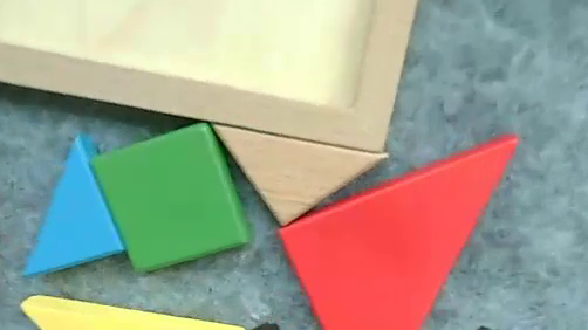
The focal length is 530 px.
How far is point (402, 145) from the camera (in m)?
0.14
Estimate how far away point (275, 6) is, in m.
0.13
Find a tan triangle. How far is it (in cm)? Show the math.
Position in the image: (299, 169)
Edges: (286, 222), (300, 140)
Apparent size = √((300 - 286)² + (222 - 140)²) = 83 px
True size ≈ 2.3 cm
Distance = focal length × true size / apparent size = 530 × 2.3 / 83 = 14.7 cm
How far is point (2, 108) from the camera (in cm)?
14.8
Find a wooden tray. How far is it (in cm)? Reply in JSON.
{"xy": [385, 53], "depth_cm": 12.8}
